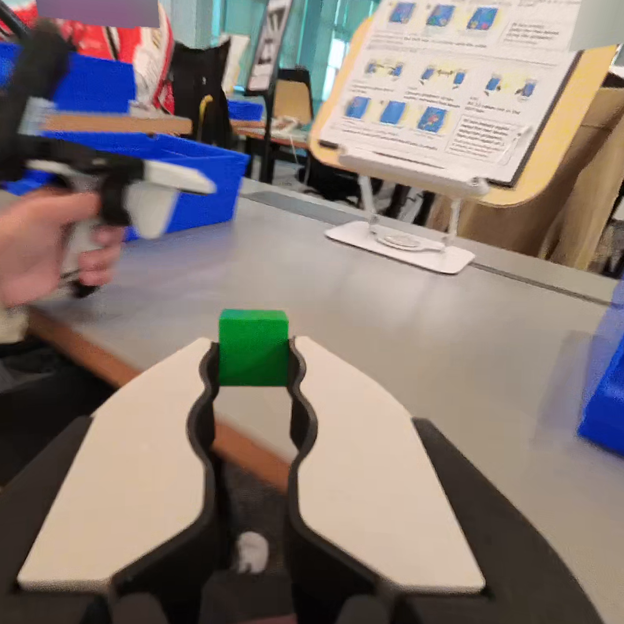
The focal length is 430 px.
[request] Camera-to-spot at pixel (113, 551) range (inches)? Reply in plain English.
[reply] The camera is 2.3 inches from the spot at pixel (113, 551).
[request] Camera-to-spot at pixel (543, 57) range (inches)? Reply in plain English.
[reply] The camera is 25.3 inches from the spot at pixel (543, 57).
[request] Camera-to-spot at pixel (119, 400) range (inches)? Reply in plain English.
[reply] The camera is 3.6 inches from the spot at pixel (119, 400).
[request] Camera-to-spot at pixel (562, 555) range (inches)? Reply in plain English.
[reply] The camera is 9.8 inches from the spot at pixel (562, 555).
[request] Camera-to-spot at pixel (507, 75) range (inches)? Reply in plain English.
[reply] The camera is 25.6 inches from the spot at pixel (507, 75).
[request] Camera-to-spot at pixel (488, 348) range (inches)? Reply in plain English.
[reply] The camera is 19.1 inches from the spot at pixel (488, 348).
[request] How far off is the spot at pixel (370, 350) from whoever took this picture (inches)? Reply in plain English.
[reply] Looks like 16.9 inches.
